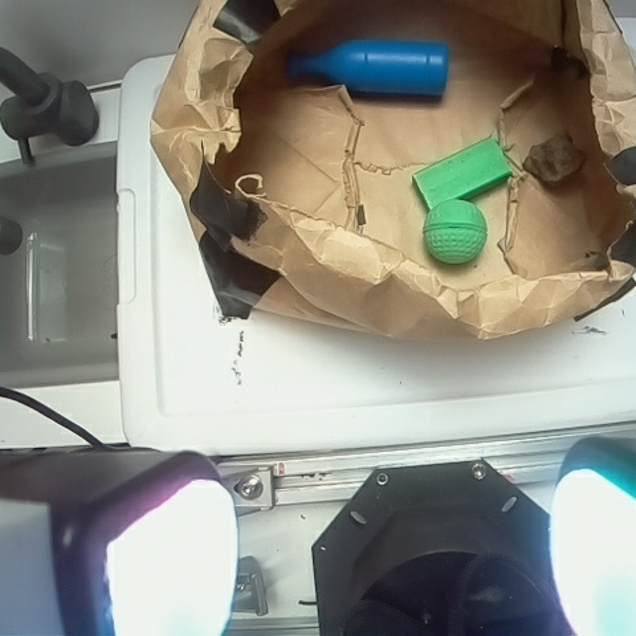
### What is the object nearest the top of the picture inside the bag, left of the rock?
A blue bottle

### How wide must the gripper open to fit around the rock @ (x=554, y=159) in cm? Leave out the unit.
3.2

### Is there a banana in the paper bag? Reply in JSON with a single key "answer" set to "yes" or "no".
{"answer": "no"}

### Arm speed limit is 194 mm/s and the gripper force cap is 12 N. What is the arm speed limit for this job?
The arm speed limit is 194 mm/s.

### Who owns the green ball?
I can't tell from the photo who owns the green ball.

